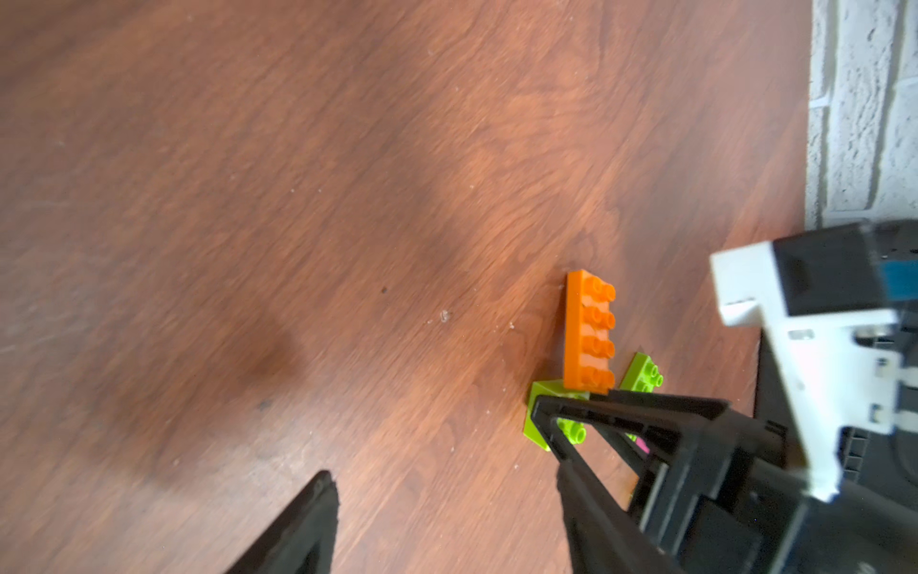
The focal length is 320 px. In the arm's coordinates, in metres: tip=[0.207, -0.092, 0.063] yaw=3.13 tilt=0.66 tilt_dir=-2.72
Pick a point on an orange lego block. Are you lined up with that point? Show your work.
Orange lego block: pixel (588, 321)
Spot straight below the gripper: (378, 397)
Offset right in the picture: about 0.125 m
Offset up in the picture: about 0.014 m
Picture right, in the arm's axes = (cos(yaw), sin(yaw)) = (cos(3.13), sin(3.13)) = (-1.000, 0.012)
Picture up, in the arm's axes = (-sin(yaw), cos(yaw)) = (-0.012, -1.000)
Move = offset right * picture right + offset up * picture up = 0.125 * (-1.000, 0.012) + 0.014 * (-0.012, -1.000) = (-0.125, -0.013) m
Target = tip + move = (0.207, -0.092) + (-0.125, -0.013) = (0.082, -0.105) m
Distance to move = sqrt((-0.125)^2 + (-0.013)^2) = 0.126 m
Lined up (within 0.02 m)? 0.126 >= 0.02, so no
